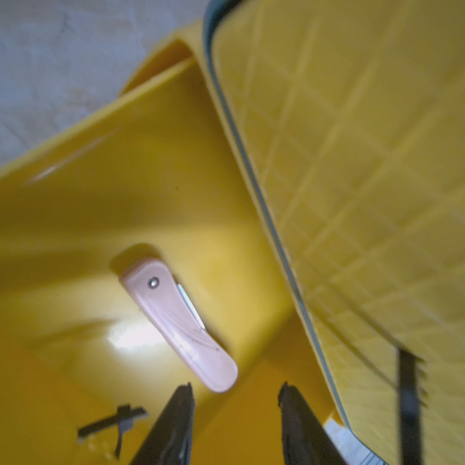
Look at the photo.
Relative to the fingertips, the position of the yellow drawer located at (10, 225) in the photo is higher.
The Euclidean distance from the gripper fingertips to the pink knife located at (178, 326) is 5 centimetres.
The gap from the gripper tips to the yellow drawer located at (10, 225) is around 10 centimetres.
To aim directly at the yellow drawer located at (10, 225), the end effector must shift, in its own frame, up.
